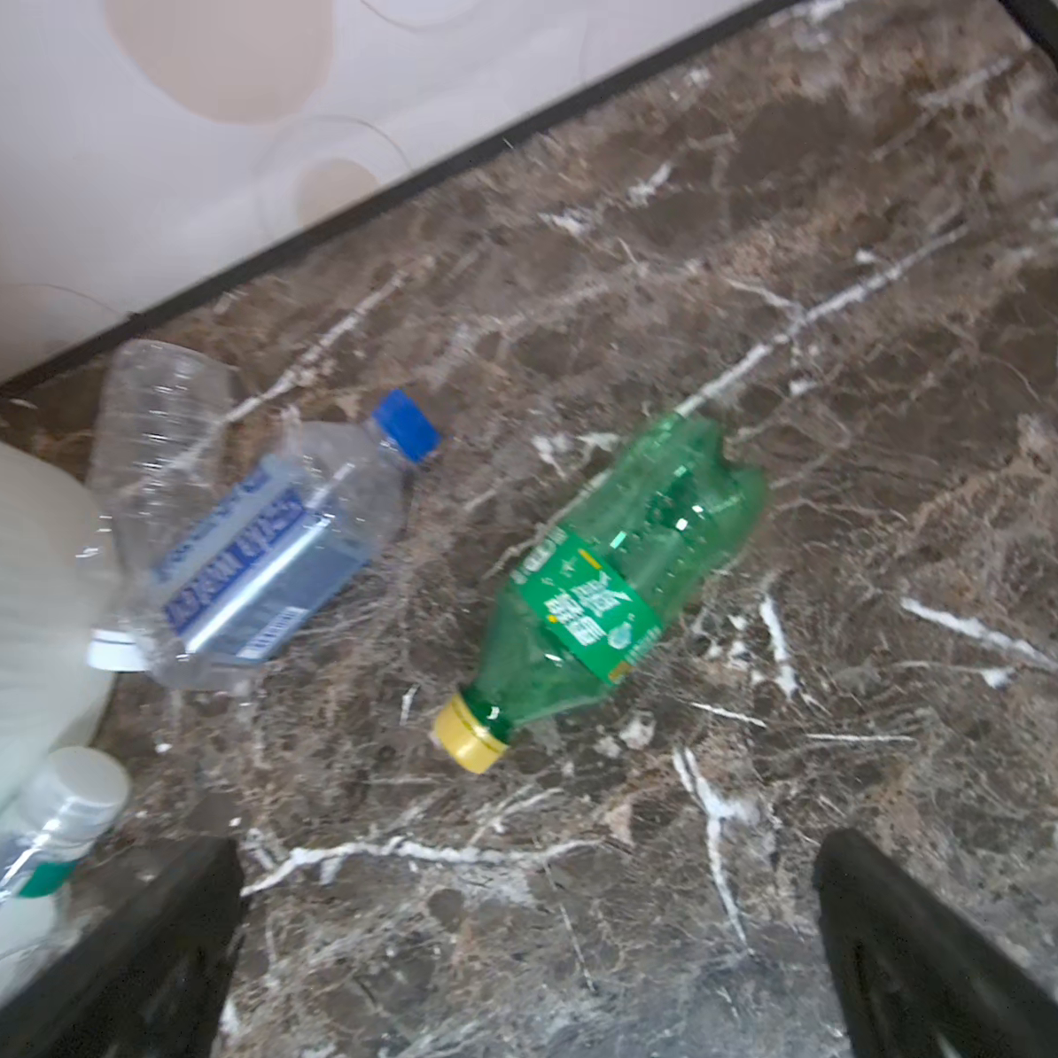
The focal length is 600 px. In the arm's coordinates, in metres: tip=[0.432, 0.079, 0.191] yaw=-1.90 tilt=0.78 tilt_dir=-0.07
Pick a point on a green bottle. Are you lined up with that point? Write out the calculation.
Green bottle: at (608, 590)
Going straight down, the gripper lands at: (622, 766)
Offset right in the image ≈ 0.003 m
Offset up in the image ≈ 0.062 m
Image right, in the arm's axes = (cos(yaw), sin(yaw)) = (cos(-1.90), sin(-1.90)) = (-0.323, -0.946)
Image up, in the arm's axes = (-sin(yaw), cos(yaw)) = (0.946, -0.323)
Move = offset right × image right + offset up × image up = 0.003 × (-0.323, -0.946) + 0.062 × (0.946, -0.323) = (0.058, -0.023) m
Goal = tip + move = (0.432, 0.079) + (0.058, -0.023) = (0.490, 0.056) m
Distance to move = √(0.058² + (-0.023)²) = 0.062 m
Lined up (within 0.02 m)? 0.062 ≥ 0.02, so no
